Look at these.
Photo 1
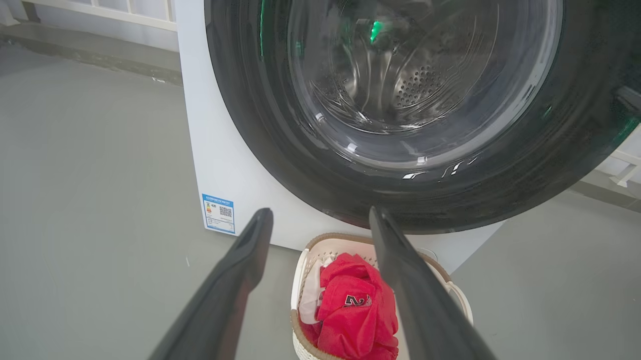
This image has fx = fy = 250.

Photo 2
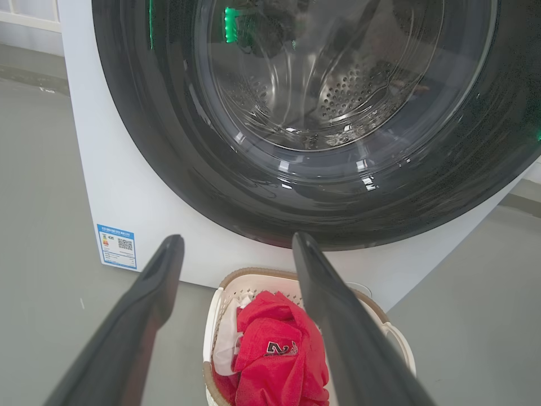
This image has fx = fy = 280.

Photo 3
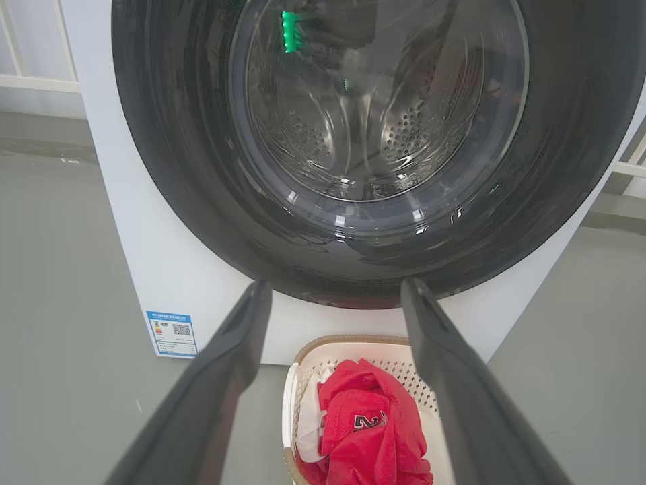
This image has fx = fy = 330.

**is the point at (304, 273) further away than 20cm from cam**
Yes

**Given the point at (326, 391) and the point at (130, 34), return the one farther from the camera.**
The point at (326, 391)

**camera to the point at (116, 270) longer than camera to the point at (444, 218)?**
Yes

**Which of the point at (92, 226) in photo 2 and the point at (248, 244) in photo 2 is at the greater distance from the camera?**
The point at (92, 226) in photo 2

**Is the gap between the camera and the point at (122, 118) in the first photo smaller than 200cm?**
Yes

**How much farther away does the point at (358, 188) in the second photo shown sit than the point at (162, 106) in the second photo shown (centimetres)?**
Approx. 7.8cm

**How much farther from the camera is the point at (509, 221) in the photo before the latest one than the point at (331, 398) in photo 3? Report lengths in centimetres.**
74.3cm

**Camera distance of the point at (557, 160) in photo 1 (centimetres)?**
Approx. 31.0cm

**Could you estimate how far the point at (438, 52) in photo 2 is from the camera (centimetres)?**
Approx. 29.4cm

